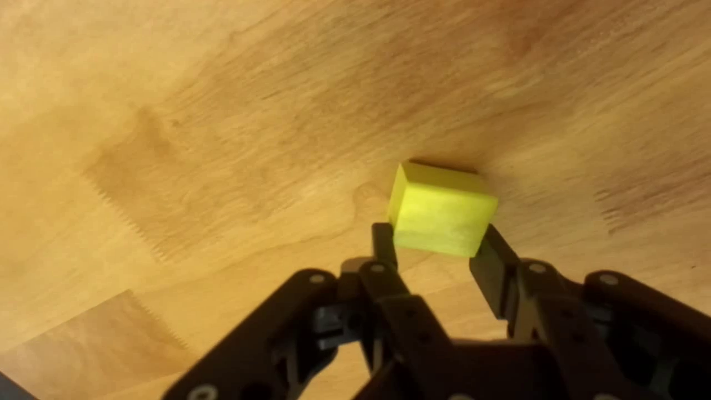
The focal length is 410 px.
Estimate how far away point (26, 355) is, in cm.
35.2
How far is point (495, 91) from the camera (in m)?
0.15
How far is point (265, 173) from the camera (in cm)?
19.6
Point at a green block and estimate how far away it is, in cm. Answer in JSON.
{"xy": [442, 203], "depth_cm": 15.0}
